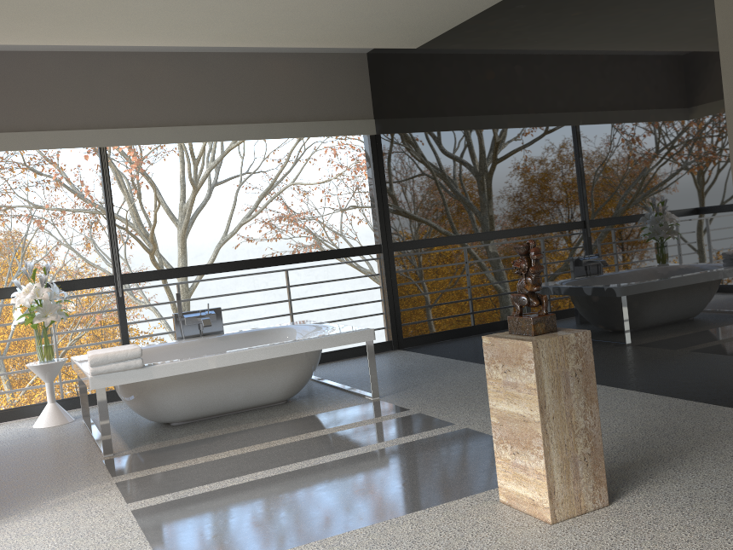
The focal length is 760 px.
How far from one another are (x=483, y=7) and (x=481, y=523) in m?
4.03

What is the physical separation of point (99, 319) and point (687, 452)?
33471 millimetres

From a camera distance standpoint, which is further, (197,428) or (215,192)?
(215,192)

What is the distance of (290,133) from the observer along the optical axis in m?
7.15

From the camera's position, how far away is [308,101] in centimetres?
725

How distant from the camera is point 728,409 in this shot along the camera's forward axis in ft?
13.7

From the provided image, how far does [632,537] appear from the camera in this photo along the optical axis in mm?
2694

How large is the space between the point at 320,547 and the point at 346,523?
0.77 feet

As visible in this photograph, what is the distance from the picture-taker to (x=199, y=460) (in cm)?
433

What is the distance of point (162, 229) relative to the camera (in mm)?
8243

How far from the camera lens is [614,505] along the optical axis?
9.86 ft

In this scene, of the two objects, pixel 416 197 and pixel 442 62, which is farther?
pixel 416 197

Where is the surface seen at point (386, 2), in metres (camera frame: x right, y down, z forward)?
(0.14, -1.91, 5.26)

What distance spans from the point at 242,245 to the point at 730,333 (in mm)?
5706

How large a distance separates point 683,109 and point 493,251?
82.1 inches

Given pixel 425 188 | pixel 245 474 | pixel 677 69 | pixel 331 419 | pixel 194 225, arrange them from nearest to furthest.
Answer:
pixel 245 474, pixel 677 69, pixel 331 419, pixel 425 188, pixel 194 225

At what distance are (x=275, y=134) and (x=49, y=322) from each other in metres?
2.69

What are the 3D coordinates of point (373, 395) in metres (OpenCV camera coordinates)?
(0.05, 0.86, 5.44)

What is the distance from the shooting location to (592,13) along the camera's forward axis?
475 cm

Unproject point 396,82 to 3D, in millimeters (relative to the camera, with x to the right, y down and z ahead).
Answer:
(284, -1809, 7059)

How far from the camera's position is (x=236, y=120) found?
693 cm

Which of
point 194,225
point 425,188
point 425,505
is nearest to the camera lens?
point 425,505

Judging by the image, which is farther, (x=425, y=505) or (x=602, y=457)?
(x=425, y=505)
